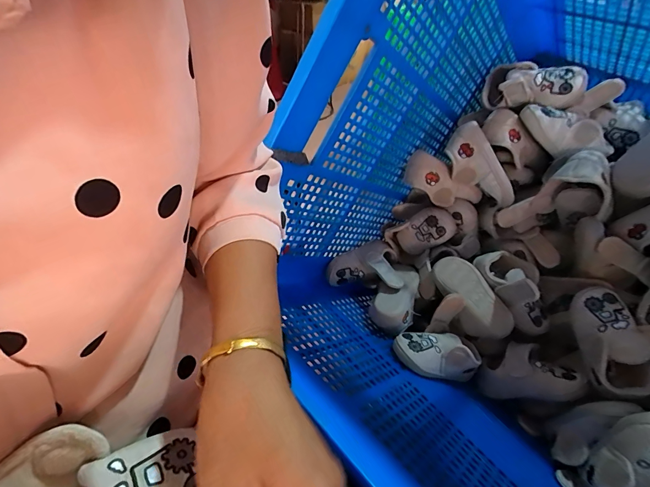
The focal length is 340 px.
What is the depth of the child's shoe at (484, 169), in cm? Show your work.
Opposite edges: (460, 125), (504, 207)
Actual size across the line of sight ≈ 15.1 cm
Size in the image = √((504 - 460)² + (207 - 125)²) = 93 px
Depth = focal length · actual size / size in the image = 340 · 15.1 / 93 = 55.2 cm
